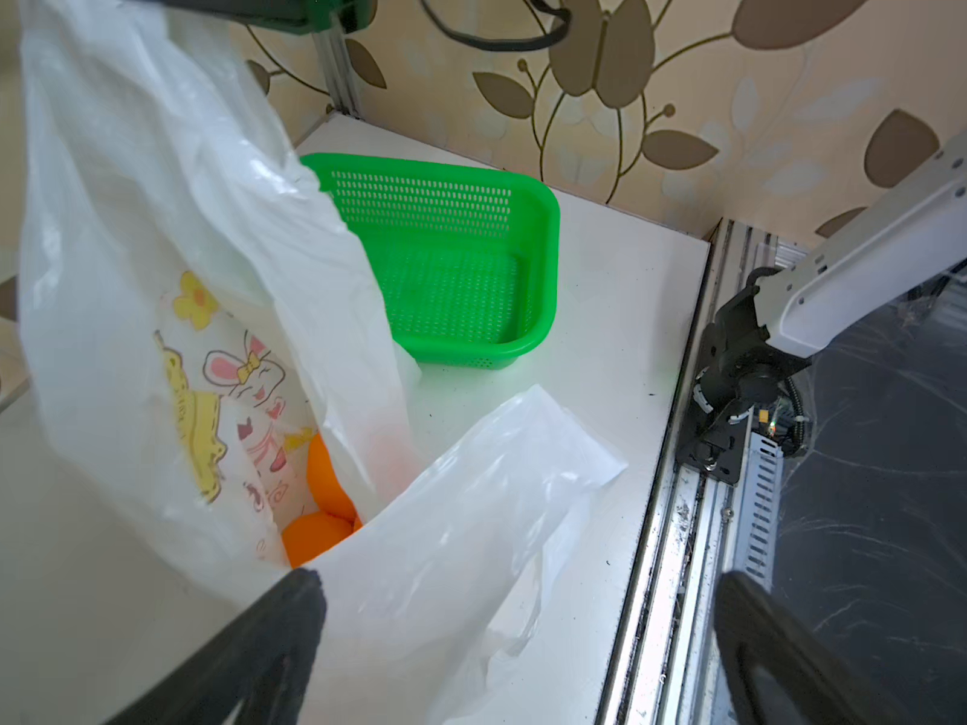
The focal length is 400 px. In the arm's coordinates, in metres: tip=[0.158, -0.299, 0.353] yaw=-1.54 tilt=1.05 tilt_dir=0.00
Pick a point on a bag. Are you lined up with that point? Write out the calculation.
Bag: at (193, 251)
Where the gripper would land if lowered vertically: (501, 630)
Error right in the picture ≈ -0.153 m
Error up in the picture ≈ 0.136 m
Picture right, in the arm's axes = (cos(yaw), sin(yaw)) = (cos(-1.54), sin(-1.54)) = (0.031, -1.000)
Picture up, in the arm's axes = (-sin(yaw), cos(yaw)) = (1.000, 0.031)
Move = error right · picture right + error up · picture up = -0.153 · (0.031, -1.000) + 0.136 · (1.000, 0.031) = (0.131, 0.157) m
New position = tip + move = (0.158, -0.299) + (0.131, 0.157) = (0.289, -0.142) m
Distance to move = √(0.131² + 0.157²) = 0.204 m
Lined up (within 0.02 m)? 0.204 ≥ 0.02, so no
